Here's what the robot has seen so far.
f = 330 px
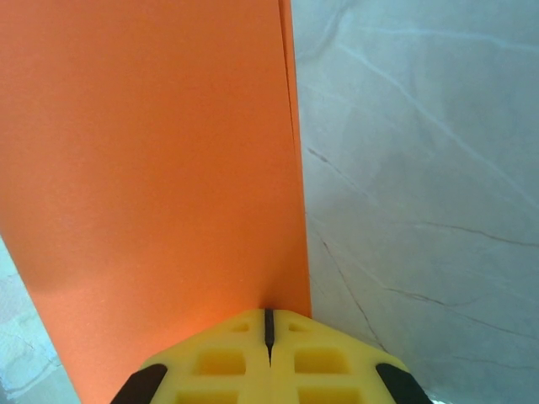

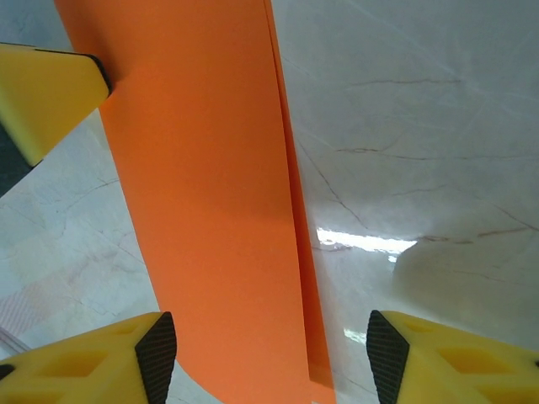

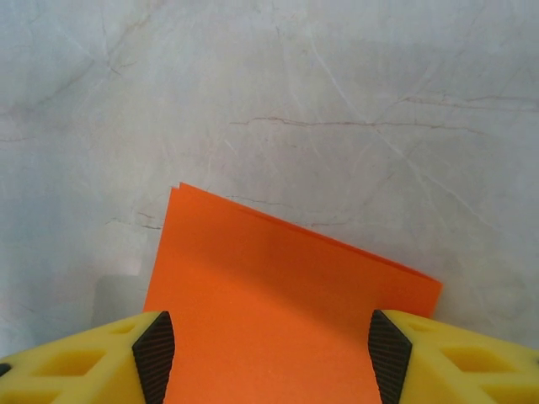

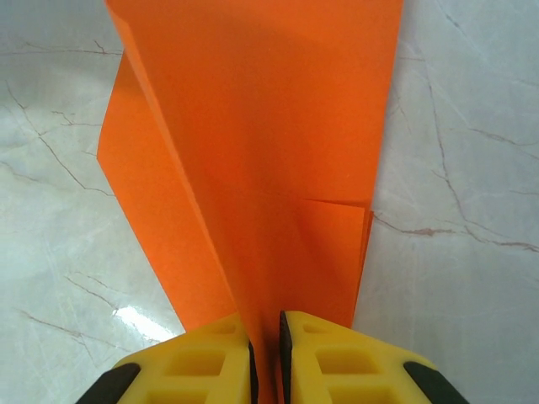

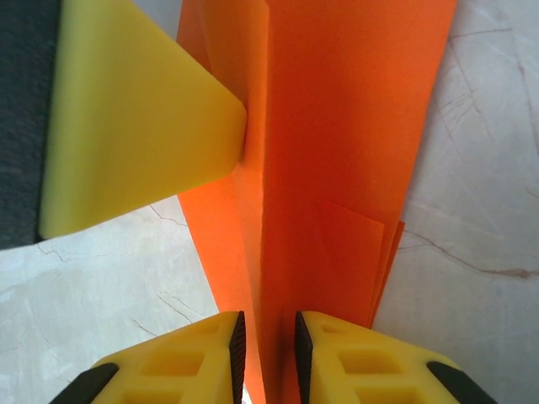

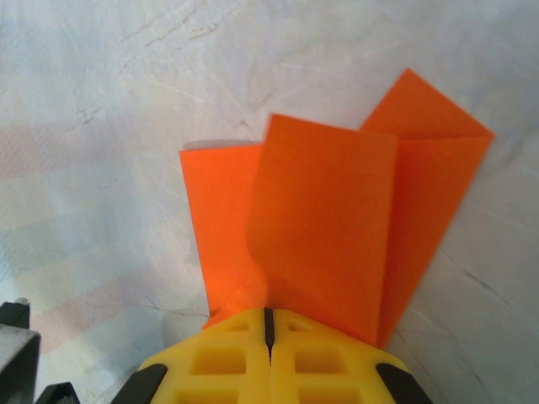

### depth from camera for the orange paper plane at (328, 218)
7.3 cm.

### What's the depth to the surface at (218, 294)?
10.6 cm.

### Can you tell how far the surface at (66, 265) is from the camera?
19.1 cm.

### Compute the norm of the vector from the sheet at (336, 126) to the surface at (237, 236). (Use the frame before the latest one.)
4.6 cm.

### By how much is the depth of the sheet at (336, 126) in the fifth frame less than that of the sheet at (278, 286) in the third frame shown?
2.5 cm.

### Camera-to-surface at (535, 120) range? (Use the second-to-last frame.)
6.4 cm.

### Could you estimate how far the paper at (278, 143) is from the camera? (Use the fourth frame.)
9.8 cm.

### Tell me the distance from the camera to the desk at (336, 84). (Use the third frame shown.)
9.7 cm.

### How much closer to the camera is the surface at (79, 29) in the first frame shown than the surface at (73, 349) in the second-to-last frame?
9.8 cm.

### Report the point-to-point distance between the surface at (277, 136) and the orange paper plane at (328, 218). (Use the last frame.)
2.2 cm.

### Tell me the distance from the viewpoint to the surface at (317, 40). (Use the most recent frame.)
6.5 cm.

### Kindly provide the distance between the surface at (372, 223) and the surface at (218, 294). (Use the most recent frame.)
5.9 cm.

